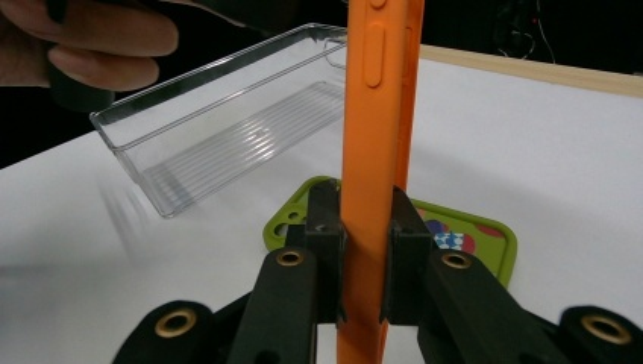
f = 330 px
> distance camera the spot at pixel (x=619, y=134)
25.9 cm.
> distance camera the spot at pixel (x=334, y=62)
34.0 cm.
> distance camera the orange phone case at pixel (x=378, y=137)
6.8 cm.
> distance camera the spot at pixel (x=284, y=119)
37.1 cm.
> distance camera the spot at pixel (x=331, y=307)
7.6 cm.
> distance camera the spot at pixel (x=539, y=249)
19.5 cm.
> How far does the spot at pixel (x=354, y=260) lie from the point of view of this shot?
7.9 cm.
